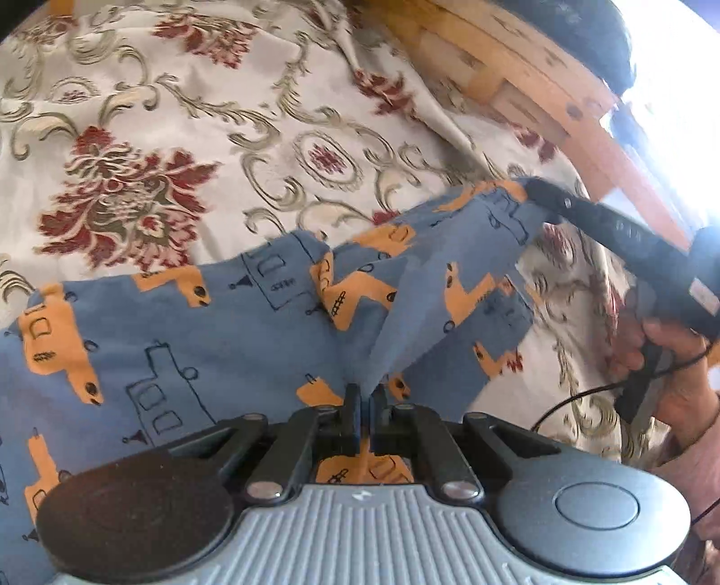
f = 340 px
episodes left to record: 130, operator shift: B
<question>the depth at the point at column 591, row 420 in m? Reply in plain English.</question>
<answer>The point at column 591, row 420 has a depth from the camera of 0.290 m.</answer>
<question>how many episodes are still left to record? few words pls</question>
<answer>130 episodes</answer>
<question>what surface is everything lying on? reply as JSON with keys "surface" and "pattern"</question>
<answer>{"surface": "fabric cover", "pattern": "floral"}</answer>
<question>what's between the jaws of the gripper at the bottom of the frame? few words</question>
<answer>blue cloth with vehicle print</answer>
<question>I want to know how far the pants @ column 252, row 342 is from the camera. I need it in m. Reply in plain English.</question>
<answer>The camera depth at the pants @ column 252, row 342 is 0.188 m.</answer>
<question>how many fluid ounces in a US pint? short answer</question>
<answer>16 fluid ounces</answer>
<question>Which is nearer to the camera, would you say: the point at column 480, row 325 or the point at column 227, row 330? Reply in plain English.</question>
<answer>Between the point at column 480, row 325 and the point at column 227, row 330, the one more in the foreground is the point at column 227, row 330.</answer>
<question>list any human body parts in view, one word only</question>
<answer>Hand</answer>
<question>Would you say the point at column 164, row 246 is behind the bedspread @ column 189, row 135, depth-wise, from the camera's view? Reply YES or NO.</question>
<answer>NO</answer>
